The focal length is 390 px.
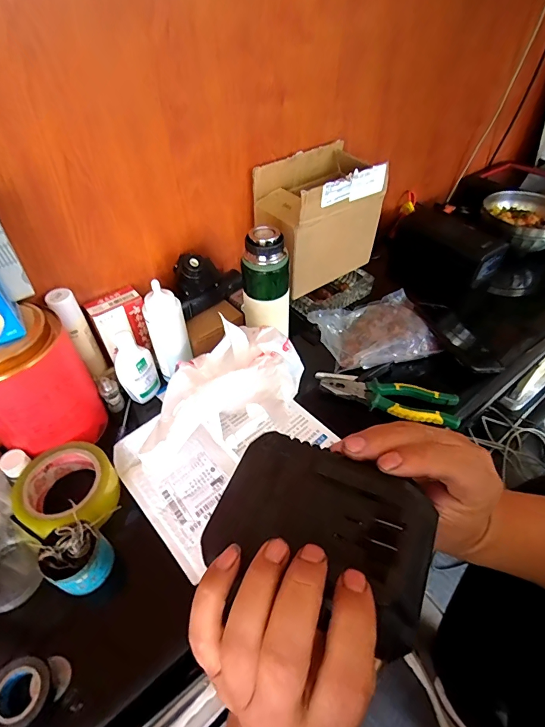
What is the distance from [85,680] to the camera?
19.60 inches

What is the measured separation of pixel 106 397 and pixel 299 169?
453 mm

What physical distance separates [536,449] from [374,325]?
588mm

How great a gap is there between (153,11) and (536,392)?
1.061 meters

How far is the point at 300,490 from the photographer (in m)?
0.238

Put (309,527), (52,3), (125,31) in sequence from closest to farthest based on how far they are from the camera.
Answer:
1. (309,527)
2. (52,3)
3. (125,31)

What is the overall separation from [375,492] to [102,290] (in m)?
0.474

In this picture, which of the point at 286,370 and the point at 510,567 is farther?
the point at 286,370

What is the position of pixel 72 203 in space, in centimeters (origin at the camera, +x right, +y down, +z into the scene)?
(-23.9, -19.1, 46.5)

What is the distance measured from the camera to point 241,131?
550mm

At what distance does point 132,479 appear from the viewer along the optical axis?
19.11 inches

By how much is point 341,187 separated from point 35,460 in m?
0.539

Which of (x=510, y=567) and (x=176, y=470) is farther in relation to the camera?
(x=176, y=470)

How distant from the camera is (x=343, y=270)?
714 mm

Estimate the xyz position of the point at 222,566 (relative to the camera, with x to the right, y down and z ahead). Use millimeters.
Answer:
(-25, 103, 197)

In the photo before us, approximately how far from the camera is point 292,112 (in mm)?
590

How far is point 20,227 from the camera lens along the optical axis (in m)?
0.443

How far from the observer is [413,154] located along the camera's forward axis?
85.3 cm

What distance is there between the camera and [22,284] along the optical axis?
0.443 metres

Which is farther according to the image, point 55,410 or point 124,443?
point 124,443

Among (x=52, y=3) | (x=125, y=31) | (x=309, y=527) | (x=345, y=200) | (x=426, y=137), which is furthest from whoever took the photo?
(x=426, y=137)

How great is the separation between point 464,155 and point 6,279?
0.940 metres

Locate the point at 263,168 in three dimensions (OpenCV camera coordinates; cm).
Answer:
(-1.4, -28.9, 57.7)
